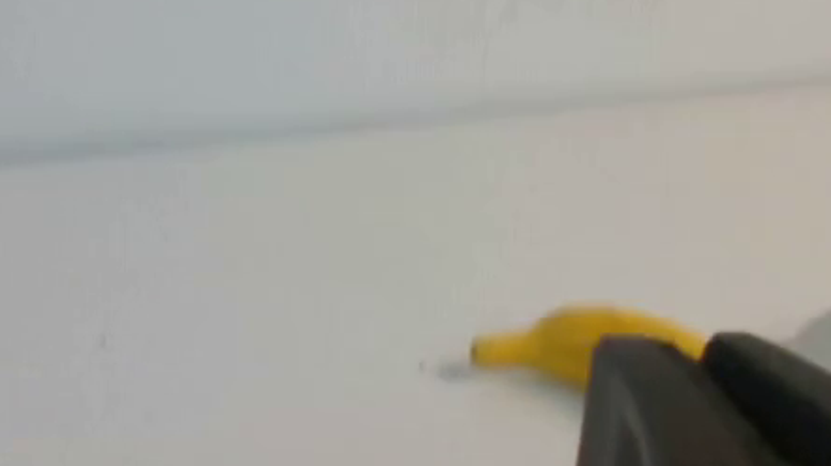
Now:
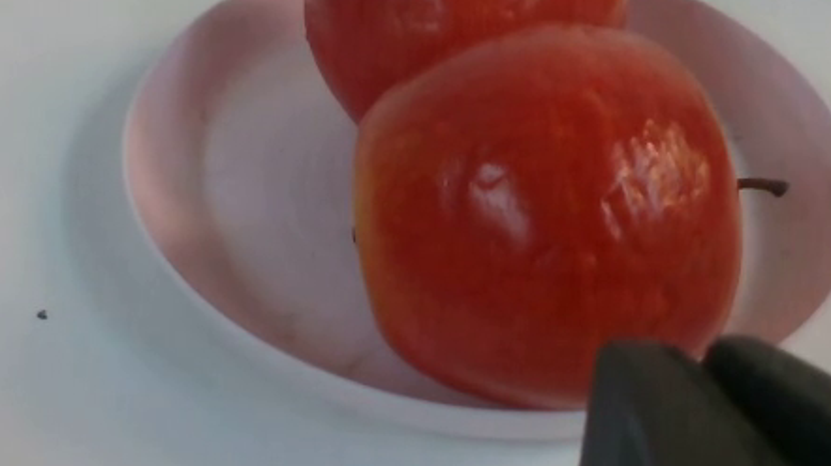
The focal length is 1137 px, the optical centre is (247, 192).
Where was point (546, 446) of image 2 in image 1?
out of view
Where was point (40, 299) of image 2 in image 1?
out of view
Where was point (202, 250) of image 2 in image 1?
out of view
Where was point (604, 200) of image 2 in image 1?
out of view
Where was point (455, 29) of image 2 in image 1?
out of view
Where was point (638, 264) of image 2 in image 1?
out of view
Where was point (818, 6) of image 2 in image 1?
out of view
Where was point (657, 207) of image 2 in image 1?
out of view
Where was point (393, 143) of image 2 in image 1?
out of view
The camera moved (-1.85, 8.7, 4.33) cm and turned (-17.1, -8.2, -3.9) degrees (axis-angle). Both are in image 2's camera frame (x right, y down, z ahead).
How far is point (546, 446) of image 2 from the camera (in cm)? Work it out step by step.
In image 1: out of view, so can't triangulate
Depth ~ 25.2 cm
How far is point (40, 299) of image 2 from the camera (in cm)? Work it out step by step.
In image 1: out of view, so can't triangulate
Depth ~ 28.5 cm
